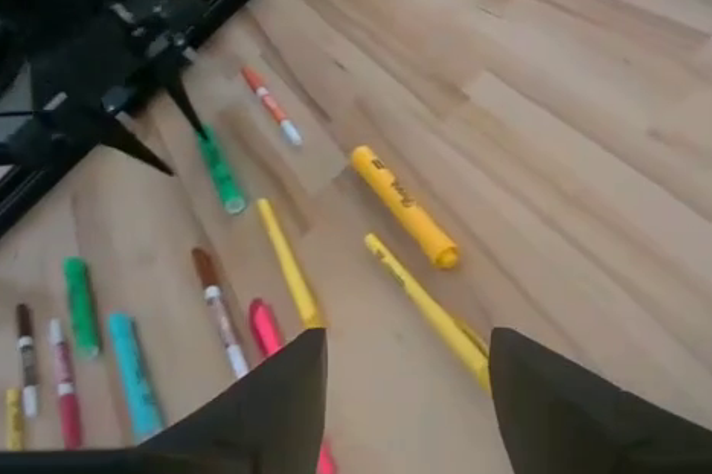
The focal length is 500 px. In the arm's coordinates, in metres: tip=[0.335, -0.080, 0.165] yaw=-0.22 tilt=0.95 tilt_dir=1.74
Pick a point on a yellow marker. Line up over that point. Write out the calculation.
Yellow marker: pixel (438, 246)
Where the gripper would land: (548, 449)
Gap right in the picture ≈ -0.043 m
Gap up in the picture ≈ 0.118 m
Picture right, in the arm's axes = (cos(yaw), sin(yaw)) = (cos(-0.22), sin(-0.22)) = (0.976, -0.218)
Picture up, in the arm's axes = (-sin(yaw), cos(yaw)) = (0.218, 0.976)
Move = gap right · picture right + gap up · picture up = -0.043 · (0.976, -0.218) + 0.118 · (0.218, 0.976) = (-0.016, 0.125) m
Goal = tip + move = (0.335, -0.080) + (-0.016, 0.125) = (0.319, 0.045) m
Distance to move = √((-0.016)² + 0.125²) = 0.126 m
Lined up to begin with (within 0.02 m)? 0.126 ≥ 0.02, so no
